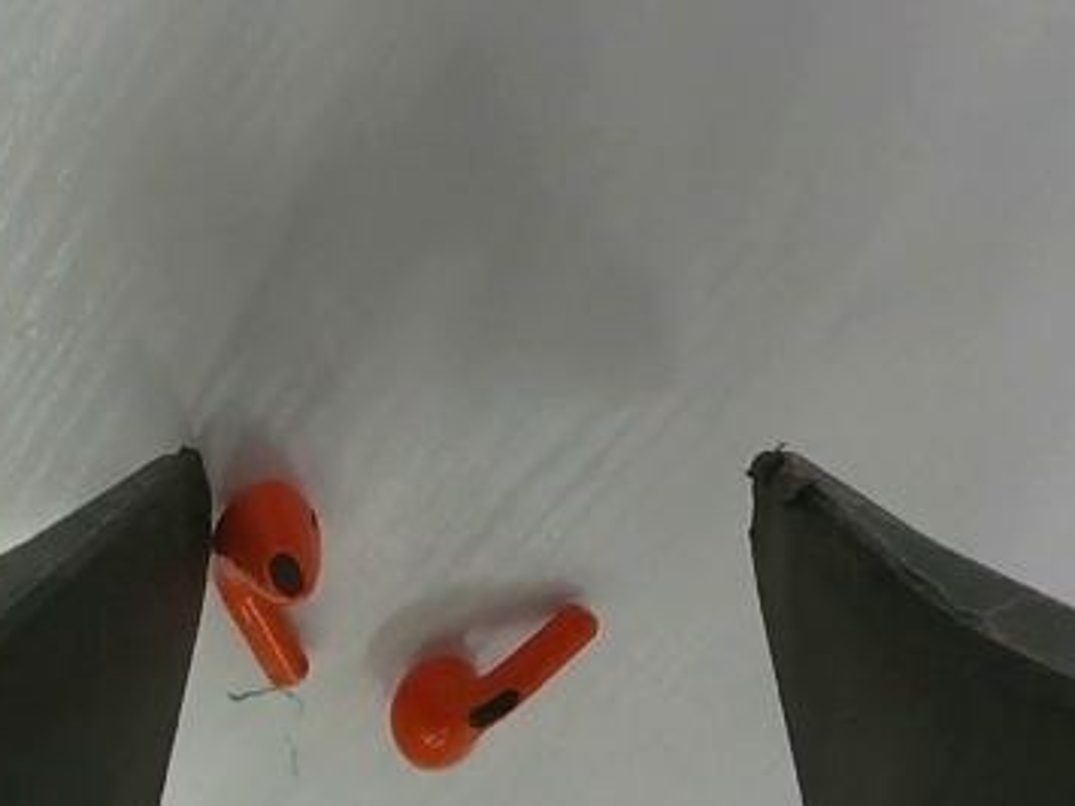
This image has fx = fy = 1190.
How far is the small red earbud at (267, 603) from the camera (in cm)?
16.6
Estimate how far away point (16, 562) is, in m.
0.105
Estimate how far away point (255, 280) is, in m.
0.145
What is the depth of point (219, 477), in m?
0.153
